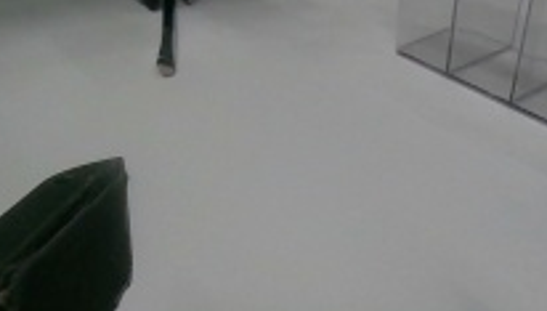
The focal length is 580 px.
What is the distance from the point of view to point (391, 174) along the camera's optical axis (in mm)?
243

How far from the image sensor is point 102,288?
0.262 feet

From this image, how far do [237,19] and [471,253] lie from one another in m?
0.247

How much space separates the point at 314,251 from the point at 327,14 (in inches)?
8.87

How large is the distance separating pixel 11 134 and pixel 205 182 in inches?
4.24

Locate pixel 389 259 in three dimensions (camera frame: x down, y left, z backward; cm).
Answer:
(3.7, -4.1, -20.3)

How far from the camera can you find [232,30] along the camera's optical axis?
376mm

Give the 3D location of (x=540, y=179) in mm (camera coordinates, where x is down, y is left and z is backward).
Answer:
(10, -111, -234)

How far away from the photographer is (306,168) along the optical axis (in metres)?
0.249

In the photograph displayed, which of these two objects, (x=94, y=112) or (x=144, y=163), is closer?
(x=144, y=163)

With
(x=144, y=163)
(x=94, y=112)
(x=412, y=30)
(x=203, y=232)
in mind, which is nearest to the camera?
(x=203, y=232)

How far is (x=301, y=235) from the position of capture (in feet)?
0.706

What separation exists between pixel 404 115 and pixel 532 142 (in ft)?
0.197

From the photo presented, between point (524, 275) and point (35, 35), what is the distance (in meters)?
0.330

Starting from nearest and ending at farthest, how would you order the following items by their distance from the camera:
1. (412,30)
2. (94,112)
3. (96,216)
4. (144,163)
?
(96,216) < (144,163) < (94,112) < (412,30)

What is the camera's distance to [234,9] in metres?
0.408

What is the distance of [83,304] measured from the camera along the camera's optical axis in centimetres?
7.6

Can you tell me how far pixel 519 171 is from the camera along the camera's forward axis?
0.239 meters

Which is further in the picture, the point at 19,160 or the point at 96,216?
the point at 19,160

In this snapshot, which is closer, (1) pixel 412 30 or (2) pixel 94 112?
(2) pixel 94 112

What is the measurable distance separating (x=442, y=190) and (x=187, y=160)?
11.1 cm

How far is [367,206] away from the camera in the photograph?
227 mm

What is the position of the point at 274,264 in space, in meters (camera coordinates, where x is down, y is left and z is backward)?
(0.039, -0.001, -0.204)
